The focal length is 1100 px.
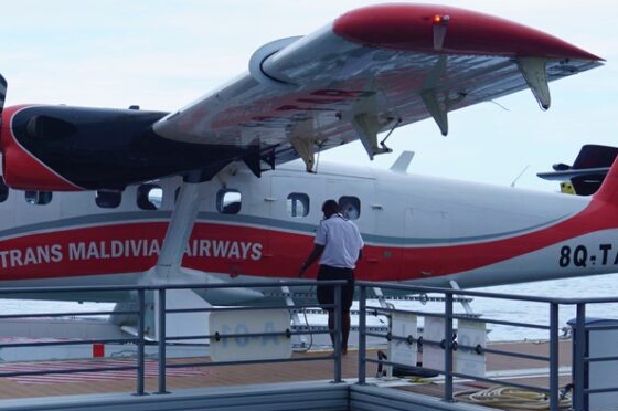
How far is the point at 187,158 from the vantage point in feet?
44.3

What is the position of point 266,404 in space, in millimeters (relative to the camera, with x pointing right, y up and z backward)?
(-406, -1897, -10514)

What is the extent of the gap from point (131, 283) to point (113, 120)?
2593mm

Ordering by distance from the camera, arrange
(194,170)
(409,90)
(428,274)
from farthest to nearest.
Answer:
(428,274) → (194,170) → (409,90)

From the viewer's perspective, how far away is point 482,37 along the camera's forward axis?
8.90 meters

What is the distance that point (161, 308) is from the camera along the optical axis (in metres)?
9.63

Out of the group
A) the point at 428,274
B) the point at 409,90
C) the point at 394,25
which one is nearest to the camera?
the point at 394,25

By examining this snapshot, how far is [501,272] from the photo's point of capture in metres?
16.9

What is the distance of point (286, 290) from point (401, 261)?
1.84 m

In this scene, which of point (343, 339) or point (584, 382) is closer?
point (584, 382)

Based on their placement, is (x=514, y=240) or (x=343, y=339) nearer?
(x=343, y=339)

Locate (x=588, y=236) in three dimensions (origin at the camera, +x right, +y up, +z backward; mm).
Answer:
(4266, -479, -17134)

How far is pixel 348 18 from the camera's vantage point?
9.01 m

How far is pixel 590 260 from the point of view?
17.2 m

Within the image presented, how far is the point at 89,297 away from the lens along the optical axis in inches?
588

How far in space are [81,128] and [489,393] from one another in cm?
574

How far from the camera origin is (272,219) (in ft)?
50.6

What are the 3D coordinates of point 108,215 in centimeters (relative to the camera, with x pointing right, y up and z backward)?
(-265, -14, -1445)

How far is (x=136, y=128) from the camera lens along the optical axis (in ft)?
43.1

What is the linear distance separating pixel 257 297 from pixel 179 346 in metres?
3.23

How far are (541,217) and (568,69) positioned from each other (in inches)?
307

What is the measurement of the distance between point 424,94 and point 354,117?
141 cm
